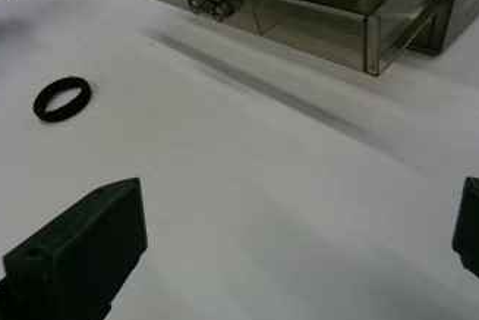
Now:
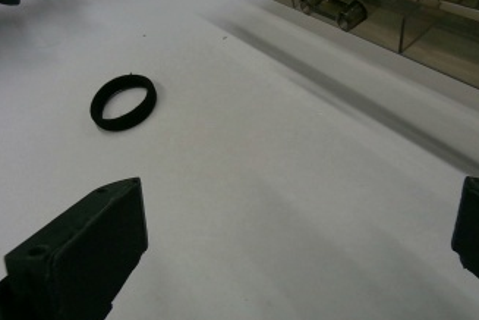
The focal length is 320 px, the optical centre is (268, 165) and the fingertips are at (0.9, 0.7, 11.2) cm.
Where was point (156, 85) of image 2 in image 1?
[91, 84]
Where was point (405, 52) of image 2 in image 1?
[265, 34]
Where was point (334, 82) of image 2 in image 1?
[232, 69]
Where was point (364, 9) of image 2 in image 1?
[230, 5]
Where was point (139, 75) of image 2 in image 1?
[77, 77]
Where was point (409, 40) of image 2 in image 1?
[268, 25]
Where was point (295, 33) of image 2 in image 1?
[207, 35]
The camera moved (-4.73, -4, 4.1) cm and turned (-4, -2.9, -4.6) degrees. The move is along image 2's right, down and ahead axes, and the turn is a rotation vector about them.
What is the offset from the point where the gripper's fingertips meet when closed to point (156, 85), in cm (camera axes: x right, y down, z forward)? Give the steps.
In image 1: (91, 84)
Lens distortion: small
Corrected for the turn = (91, 84) rotated by (4, 2.9, 4.6) degrees = (116, 49)
Parallax in x = 116 − 156 = -40 px
Pixels from centre = 116 − 268 = -152 px
Depth = (focal length × move right − pixels from centre × move ahead) ÷ parallax = (320 × (-4.73) − (-152) × 4.1) ÷ (-40) = (-1513.6 − (-623.2)) ÷ (-40) = -890.4 ÷ (-40) = 22.3 cm
Right of the camera = (x − centre x) × depth ÷ focal length = (156 − 268) × 22.3 ÷ 320 = -7.8 cm
Down from the camera = (y − centre y) × depth ÷ focal length = (85 − 165) × 22.3 ÷ 320 = -5.6 cm
From the fingertips = (right, down, depth) − fingertips = (-7.8, -5.6, 22.3) − (0.9, 0.7, 11.2) = (-8.7, -6.3, 11.1) cm
Is that point where the fingertips would close? no
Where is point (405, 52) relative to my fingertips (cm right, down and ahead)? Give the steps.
In image 1: (265, 34)
Lens distortion: small
Corrected for the turn = (265, 34) rotated by (4, 2.9, 4.6) degrees = (293, 8)
Parallax in x = 293 − 405 = -112 px
Pixels from centre = 293 − 268 = 25 px
Depth = (focal length × move right − pixels from centre × move ahead) ÷ parallax = (320 × (-4.73) − 25 × 4.1) ÷ (-112) = (-1513.6 − 102.5) ÷ (-112) = -1616.1 ÷ (-112) = 14.4 cm
Right of the camera = (x − centre x) × depth ÷ focal length = (405 − 268) × 14.4 ÷ 320 = 6.2 cm
Down from the camera = (y − centre y) × depth ÷ focal length = (52 − 165) × 14.4 ÷ 320 = -5.1 cm
From the fingertips = (right, down, depth) − fingertips = (6.2, -5.1, 14.4) − (0.9, 0.7, 11.2) = (5.3, -5.8, 3.2) cm
Is that point where the fingertips would close? no
